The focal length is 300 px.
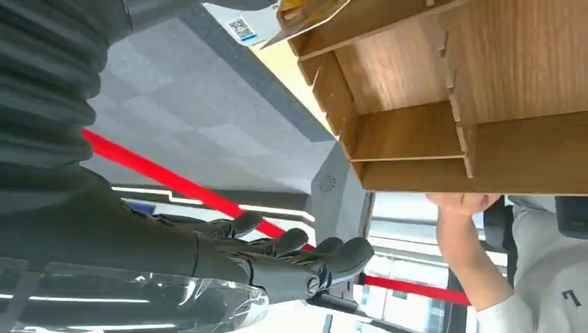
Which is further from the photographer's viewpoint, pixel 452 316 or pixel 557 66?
pixel 452 316

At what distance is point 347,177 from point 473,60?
3.864 ft

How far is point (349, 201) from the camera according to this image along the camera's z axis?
4.564 feet

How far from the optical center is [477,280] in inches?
25.97

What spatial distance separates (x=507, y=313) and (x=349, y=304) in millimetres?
711

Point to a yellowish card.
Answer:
[308, 15]

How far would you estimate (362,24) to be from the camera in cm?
20.1

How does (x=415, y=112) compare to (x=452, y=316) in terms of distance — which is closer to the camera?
(x=415, y=112)

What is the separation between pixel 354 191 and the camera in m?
1.43

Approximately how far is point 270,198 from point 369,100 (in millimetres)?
3502

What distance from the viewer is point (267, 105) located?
1997mm

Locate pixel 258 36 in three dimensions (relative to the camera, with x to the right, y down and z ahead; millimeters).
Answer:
(-35, -130, 295)

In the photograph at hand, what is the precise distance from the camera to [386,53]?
246 millimetres

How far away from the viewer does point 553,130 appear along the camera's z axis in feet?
0.69

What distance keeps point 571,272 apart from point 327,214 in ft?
2.74

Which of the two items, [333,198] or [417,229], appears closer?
[333,198]

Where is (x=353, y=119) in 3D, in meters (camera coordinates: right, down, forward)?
(0.057, -0.048, 0.291)

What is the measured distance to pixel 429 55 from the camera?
0.755 feet
